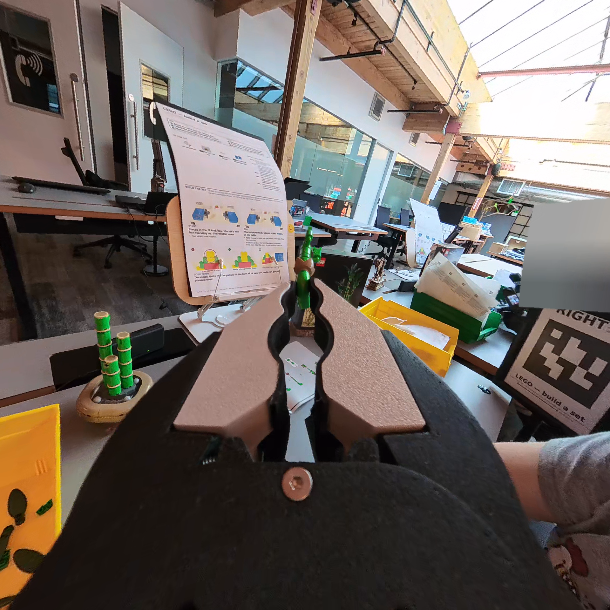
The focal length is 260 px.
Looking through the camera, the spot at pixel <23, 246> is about 96 in away.
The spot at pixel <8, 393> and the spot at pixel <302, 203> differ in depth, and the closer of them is the spot at pixel <8, 393>.
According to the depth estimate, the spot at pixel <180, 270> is 21 in from the camera.
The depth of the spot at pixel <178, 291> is 21 in.
